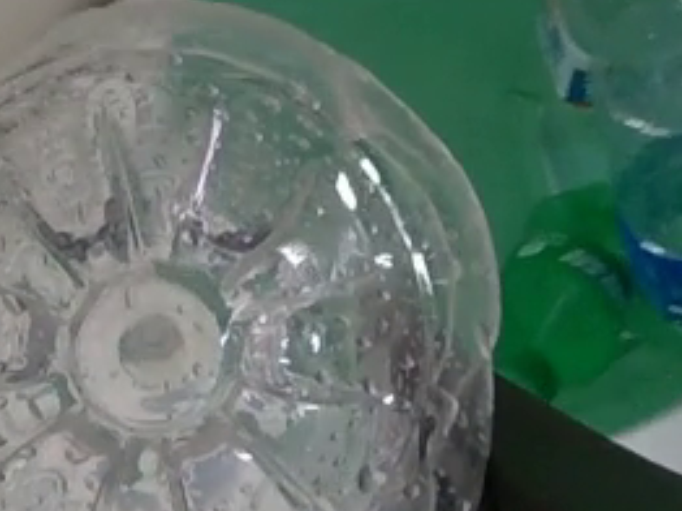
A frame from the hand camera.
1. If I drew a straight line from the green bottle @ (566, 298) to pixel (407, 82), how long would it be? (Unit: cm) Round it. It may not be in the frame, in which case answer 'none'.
13 centimeters
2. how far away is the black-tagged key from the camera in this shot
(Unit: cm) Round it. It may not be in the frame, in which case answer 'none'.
none
